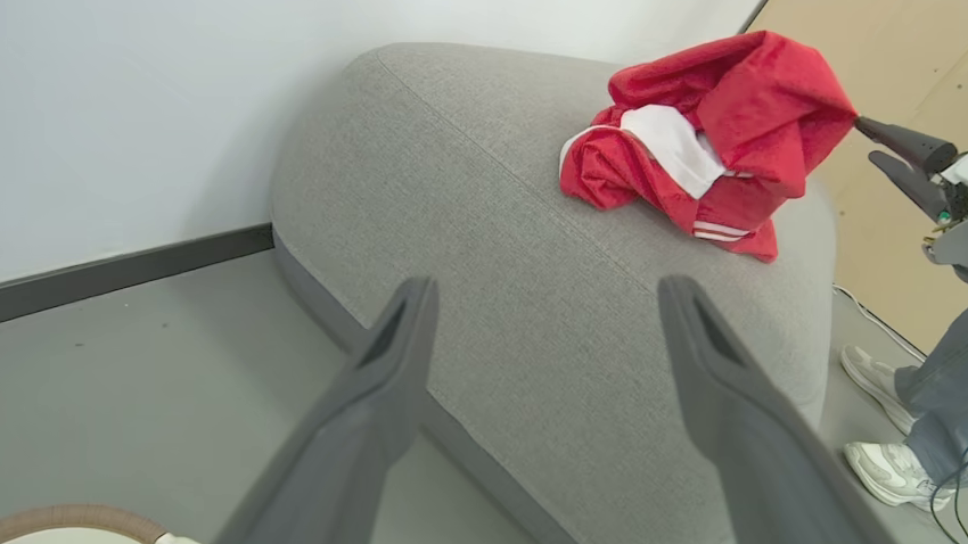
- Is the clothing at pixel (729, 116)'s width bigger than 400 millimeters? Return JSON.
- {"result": false}
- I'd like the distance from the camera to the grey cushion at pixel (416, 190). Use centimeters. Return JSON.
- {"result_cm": 47.6}
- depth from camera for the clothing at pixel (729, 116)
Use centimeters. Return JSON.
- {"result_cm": 42.4}
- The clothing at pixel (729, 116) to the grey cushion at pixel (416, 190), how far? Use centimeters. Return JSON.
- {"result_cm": 26.2}
